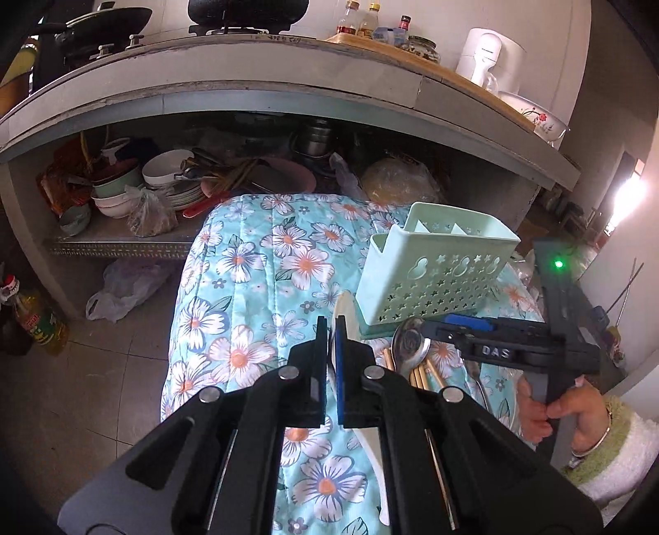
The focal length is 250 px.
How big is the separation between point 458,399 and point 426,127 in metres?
0.42

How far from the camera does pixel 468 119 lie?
1.045 ft

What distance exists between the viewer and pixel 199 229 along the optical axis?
532mm

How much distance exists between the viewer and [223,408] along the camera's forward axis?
63 millimetres

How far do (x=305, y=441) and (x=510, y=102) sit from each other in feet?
2.45

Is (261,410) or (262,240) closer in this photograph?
(261,410)

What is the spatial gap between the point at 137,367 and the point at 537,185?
129.2 centimetres

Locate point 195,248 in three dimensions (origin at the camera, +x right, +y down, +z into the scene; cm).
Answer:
(-20.3, -2.0, 34.2)

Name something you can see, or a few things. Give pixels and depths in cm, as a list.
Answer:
- concrete counter [247,70]: 23.5 cm
- flowered quilted cloth [255,264]: 31.5 cm

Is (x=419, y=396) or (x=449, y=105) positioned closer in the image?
(x=419, y=396)

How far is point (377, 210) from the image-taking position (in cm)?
46.6

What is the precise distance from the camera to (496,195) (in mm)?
553

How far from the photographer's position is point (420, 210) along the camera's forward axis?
0.26m

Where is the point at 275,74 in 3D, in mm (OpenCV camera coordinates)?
(-70, -234, 247)

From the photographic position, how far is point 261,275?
0.30 metres

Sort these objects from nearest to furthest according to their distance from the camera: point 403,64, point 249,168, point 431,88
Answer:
point 403,64 → point 431,88 → point 249,168

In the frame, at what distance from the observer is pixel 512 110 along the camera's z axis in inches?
12.60

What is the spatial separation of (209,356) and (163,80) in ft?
1.13
